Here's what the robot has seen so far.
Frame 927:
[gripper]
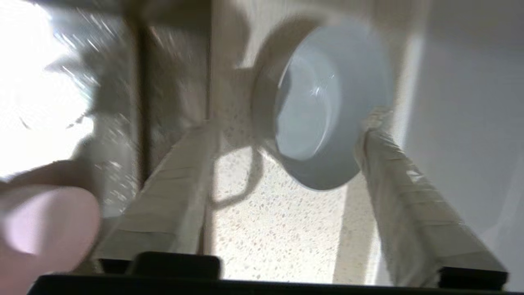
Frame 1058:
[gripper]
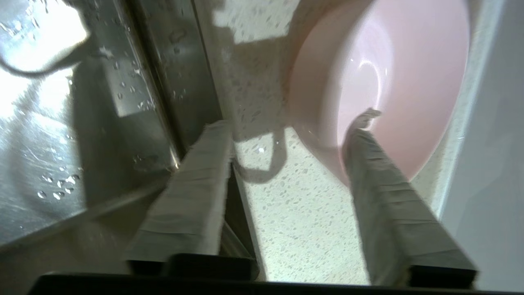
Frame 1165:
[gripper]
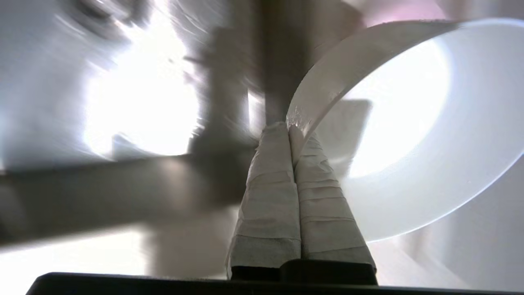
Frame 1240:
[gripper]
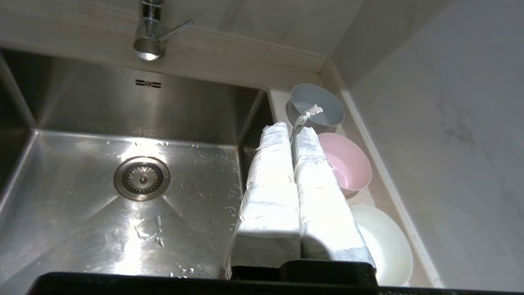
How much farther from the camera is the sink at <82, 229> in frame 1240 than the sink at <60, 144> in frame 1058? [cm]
20.2 centimeters

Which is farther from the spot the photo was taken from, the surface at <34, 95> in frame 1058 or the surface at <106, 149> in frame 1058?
The surface at <106, 149> in frame 1058

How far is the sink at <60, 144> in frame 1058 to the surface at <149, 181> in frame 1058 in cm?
11.1 centimeters

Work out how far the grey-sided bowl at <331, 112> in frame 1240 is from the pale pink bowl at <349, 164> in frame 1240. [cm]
12.3 centimeters

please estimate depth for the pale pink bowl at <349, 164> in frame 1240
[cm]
47.9 centimeters

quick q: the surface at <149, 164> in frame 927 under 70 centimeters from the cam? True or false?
True

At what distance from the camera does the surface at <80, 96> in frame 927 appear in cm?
32.2 centimeters

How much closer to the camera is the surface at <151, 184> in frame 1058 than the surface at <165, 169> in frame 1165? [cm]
11.2 centimeters

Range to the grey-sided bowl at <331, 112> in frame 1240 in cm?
54.5 centimeters

